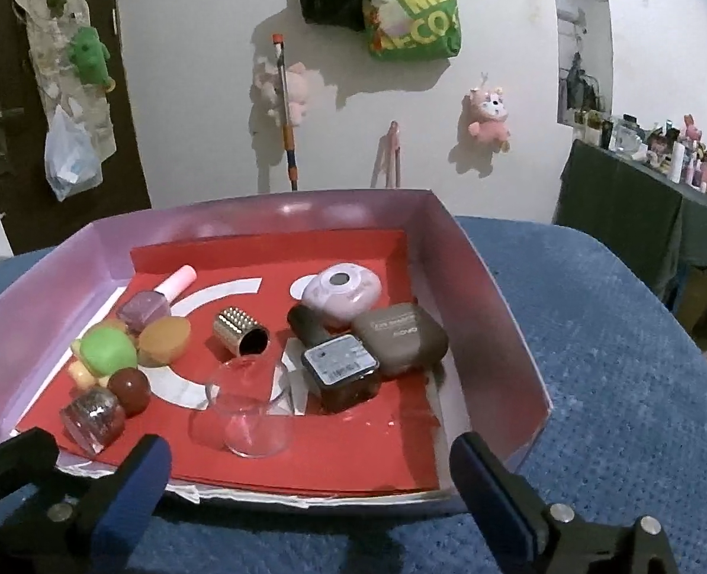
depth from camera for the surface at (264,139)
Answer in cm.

132.3

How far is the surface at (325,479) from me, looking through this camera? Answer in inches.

5.7

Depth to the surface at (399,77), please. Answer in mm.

1191

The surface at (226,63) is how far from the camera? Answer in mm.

1148

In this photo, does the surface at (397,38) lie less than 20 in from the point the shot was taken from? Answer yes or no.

No

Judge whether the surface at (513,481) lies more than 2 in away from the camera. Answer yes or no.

Yes

